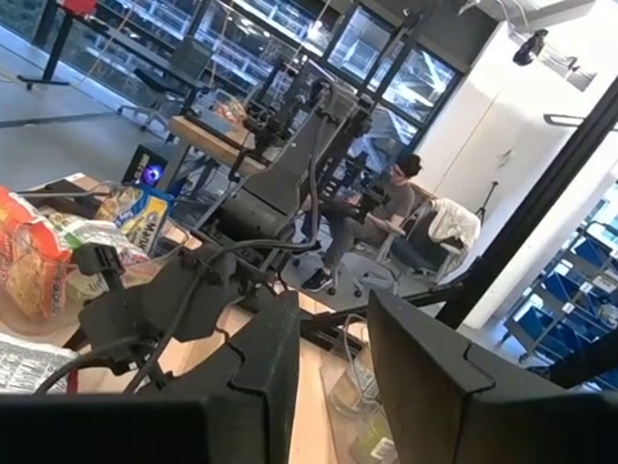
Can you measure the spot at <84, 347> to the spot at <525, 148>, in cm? About 477.3 cm
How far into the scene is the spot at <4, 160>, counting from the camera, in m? About 2.345 m
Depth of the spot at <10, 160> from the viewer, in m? About 2.390 m
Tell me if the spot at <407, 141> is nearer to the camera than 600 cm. Yep
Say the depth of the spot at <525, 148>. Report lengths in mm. About 4369 mm
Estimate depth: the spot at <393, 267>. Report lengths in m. About 3.669 m
